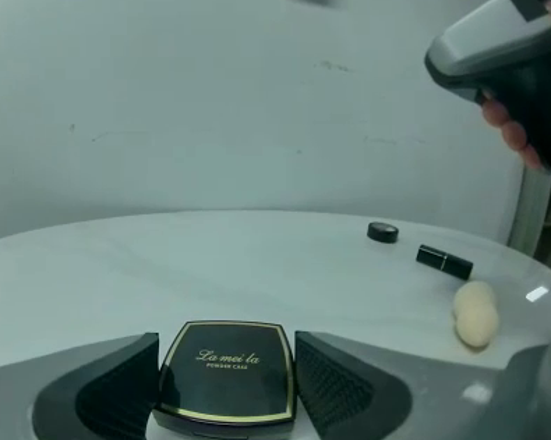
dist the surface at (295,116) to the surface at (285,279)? Straight line: 35.3 cm.
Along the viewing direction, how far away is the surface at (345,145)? It's roughly 47.1 cm from the lens.
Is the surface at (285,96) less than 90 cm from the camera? Yes.
